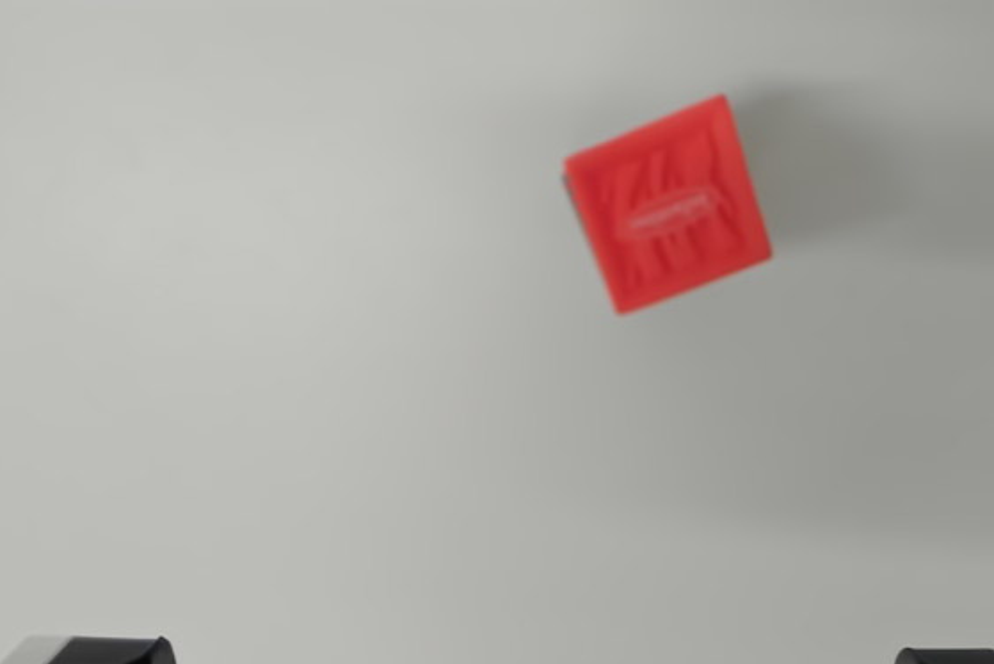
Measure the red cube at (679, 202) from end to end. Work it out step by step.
True span ~ 5.4 cm
Edge pixels: (589, 237), (747, 176)
Span in pixels = sqrt((747 - 589)**2 + (237 - 176)**2) = 169 px
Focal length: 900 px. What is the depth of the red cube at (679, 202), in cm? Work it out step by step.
Distance = focal length * true span / span in pixels = 900 * 5.4 / 169 = 28.8 cm
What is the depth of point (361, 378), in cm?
42.1
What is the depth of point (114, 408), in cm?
42.8
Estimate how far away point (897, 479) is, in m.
0.428
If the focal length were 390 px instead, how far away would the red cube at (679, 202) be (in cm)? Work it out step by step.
Distance = focal length * true span / span in pixels = 390 * 5.4 / 169 = 12.5 cm
